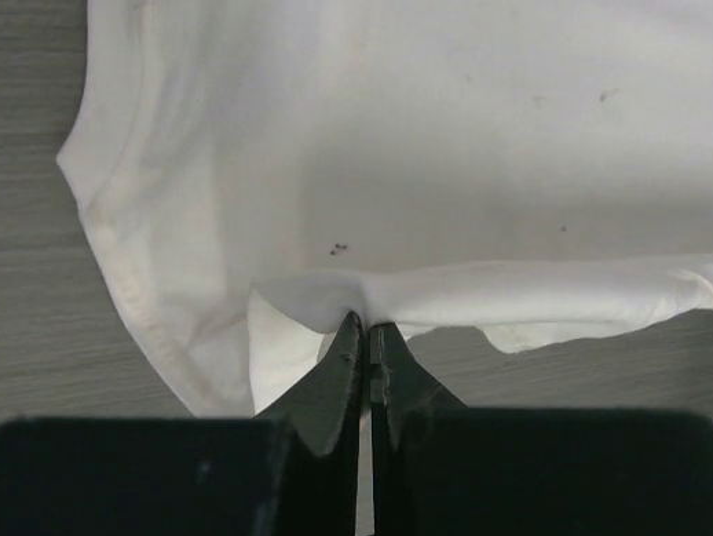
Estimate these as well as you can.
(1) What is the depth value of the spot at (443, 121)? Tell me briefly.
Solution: Looking through the camera, the spot at (443, 121) is about 10.6 inches away.
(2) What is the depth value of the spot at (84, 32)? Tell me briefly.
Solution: Looking through the camera, the spot at (84, 32) is about 8.7 inches away.
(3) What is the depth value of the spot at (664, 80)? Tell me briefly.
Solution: Looking through the camera, the spot at (664, 80) is about 11.4 inches away.
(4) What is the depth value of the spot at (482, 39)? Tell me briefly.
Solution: Looking through the camera, the spot at (482, 39) is about 10.1 inches away.
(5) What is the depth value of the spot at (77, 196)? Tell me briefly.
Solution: Looking through the camera, the spot at (77, 196) is about 9.6 inches away.
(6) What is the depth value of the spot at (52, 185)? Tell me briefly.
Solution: Looking through the camera, the spot at (52, 185) is about 9.5 inches away.
